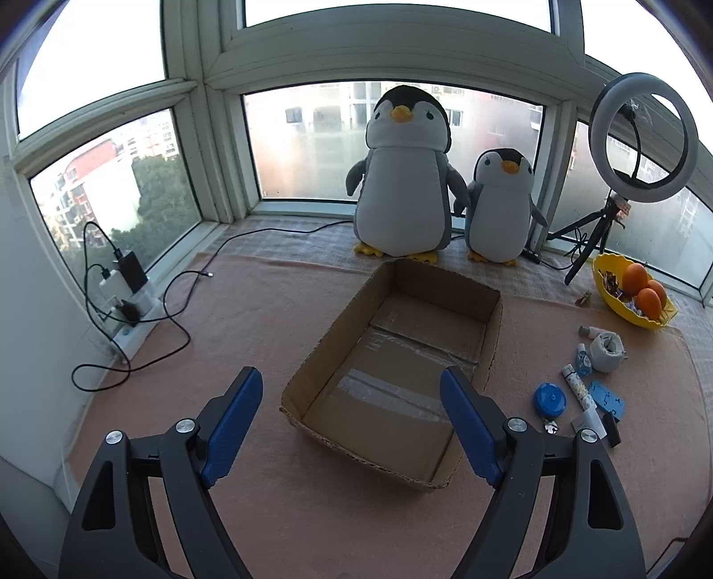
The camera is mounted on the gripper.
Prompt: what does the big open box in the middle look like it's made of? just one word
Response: cardboard

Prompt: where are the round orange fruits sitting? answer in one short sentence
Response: they're in the yellow basket on the right.

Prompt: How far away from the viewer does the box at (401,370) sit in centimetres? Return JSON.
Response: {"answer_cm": 32.3}

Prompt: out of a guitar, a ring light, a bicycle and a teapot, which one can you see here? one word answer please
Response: light

